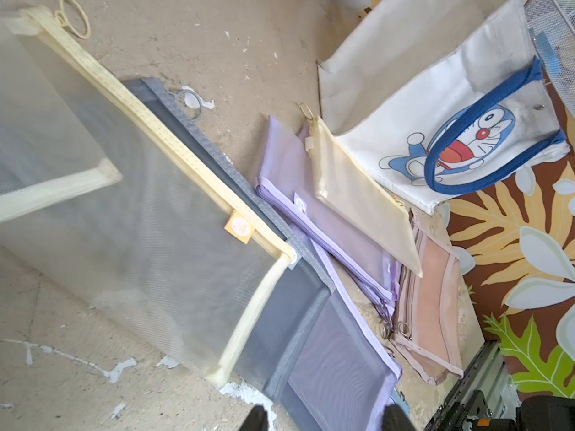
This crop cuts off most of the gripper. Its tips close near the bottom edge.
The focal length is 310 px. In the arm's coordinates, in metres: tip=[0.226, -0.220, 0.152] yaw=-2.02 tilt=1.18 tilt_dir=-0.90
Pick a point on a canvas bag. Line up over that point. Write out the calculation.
Canvas bag: at (411, 98)
Going straight down, the gripper lands at: (151, 428)
Gap right in the image ≈ 0.160 m
Gap up in the image ≈ 0.318 m
Image right, in the arm's axes = (cos(yaw), sin(yaw)) = (cos(-2.02), sin(-2.02)) = (-0.434, -0.901)
Image up, in the arm's axes = (-sin(yaw), cos(yaw)) = (0.901, -0.434)
Move = gap right · image right + gap up · image up = 0.160 · (-0.434, -0.901) + 0.318 · (0.901, -0.434) = (0.217, -0.282) m
New position = tip + move = (0.226, -0.220) + (0.217, -0.282) = (0.443, -0.502) m
Length of the move = √(0.217² + (-0.282)²) = 0.356 m
Lined up before moving (within 0.02 m)? 0.356 ≥ 0.02, so no
